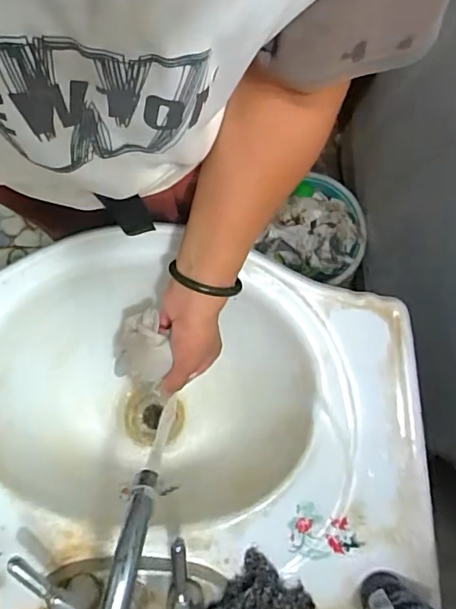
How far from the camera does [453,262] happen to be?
2.513 feet

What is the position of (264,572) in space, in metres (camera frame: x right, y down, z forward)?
(0.031, 0.253, 0.577)

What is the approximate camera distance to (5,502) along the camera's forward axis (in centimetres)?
57.9

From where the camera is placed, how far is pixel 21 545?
0.575 meters

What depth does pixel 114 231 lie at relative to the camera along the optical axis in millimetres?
609

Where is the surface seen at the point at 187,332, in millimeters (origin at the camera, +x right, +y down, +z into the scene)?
(-41, 18, 489)

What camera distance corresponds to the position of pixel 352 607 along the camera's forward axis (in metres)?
0.590

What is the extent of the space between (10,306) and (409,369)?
0.472m

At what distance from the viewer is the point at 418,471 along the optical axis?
1.963ft

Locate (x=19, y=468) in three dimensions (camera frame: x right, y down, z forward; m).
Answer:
(-0.263, 0.190, 0.665)

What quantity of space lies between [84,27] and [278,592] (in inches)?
21.69

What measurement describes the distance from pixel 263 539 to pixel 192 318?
258 mm

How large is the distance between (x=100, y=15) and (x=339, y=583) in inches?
22.97

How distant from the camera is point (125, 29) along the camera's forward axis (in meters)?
0.192

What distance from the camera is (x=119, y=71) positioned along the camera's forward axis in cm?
21.7

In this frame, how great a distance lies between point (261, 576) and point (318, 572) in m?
0.062

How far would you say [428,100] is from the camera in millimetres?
769
